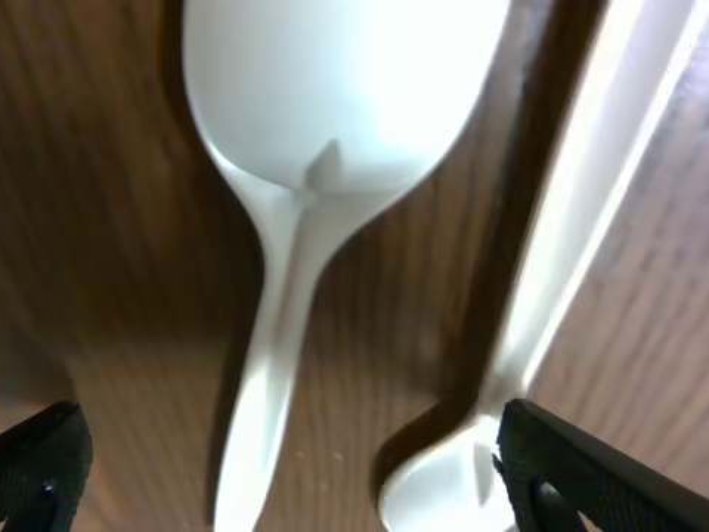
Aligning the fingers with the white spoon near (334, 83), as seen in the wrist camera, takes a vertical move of seven centimetres up.
